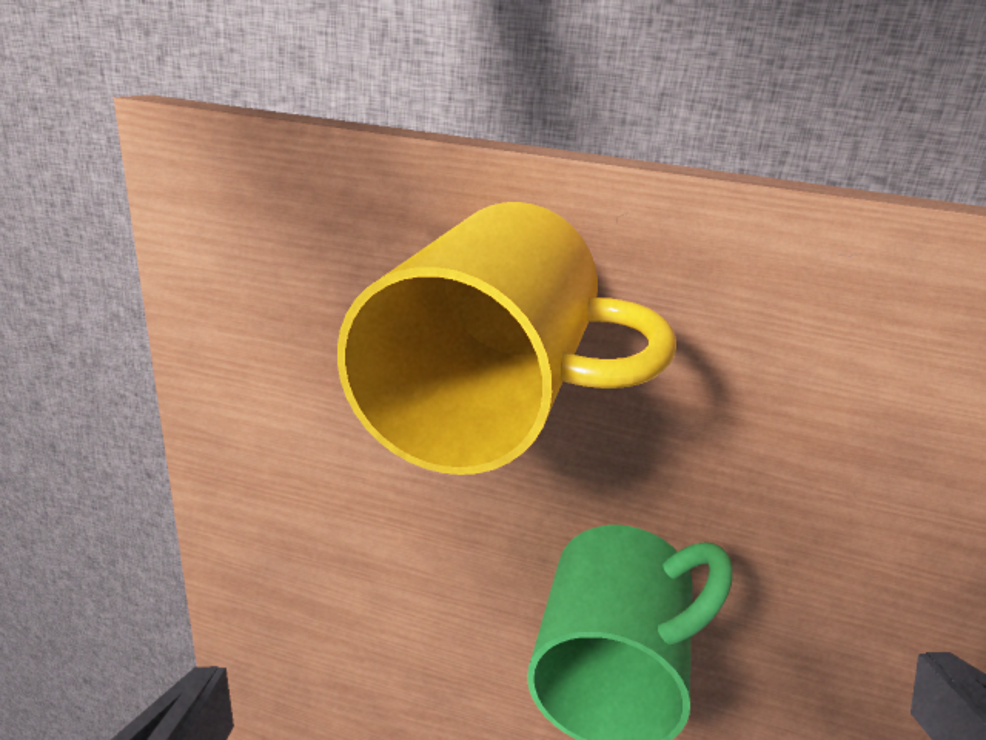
the mug at (633, 609) side-to-side offset from the gripper axis	right 0.05 m
the spot at (436, 310) side-to-side offset from the gripper axis	left 0.04 m
the spot at (339, 196) side-to-side offset from the gripper axis	left 0.09 m
the spot at (590, 417) side-to-side offset from the gripper axis	right 0.03 m
the mug at (470, 353) depth value	0.32 m
